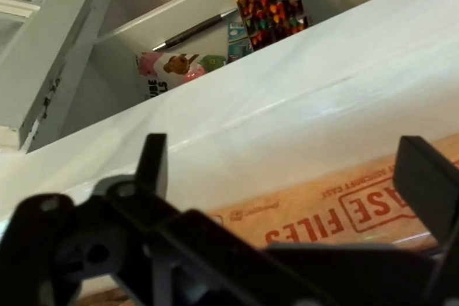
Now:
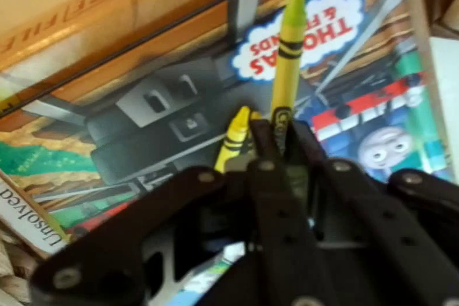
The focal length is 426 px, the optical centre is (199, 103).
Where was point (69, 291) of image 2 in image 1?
on the gripper
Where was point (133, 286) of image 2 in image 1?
on the gripper
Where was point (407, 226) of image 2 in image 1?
on the gripper
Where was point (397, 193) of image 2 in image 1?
on the gripper
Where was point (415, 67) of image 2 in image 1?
out of view
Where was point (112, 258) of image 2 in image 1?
on the gripper
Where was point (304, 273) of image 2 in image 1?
on the gripper
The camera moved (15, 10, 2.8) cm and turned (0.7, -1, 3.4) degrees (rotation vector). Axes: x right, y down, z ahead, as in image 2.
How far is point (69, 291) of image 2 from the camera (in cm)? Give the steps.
In image 1: it moves with the camera, so can't triangulate
Depth by eye ≈ 8.0 cm
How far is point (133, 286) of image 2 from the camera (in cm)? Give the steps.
In image 1: it moves with the camera, so can't triangulate
Depth by eye ≈ 8.5 cm
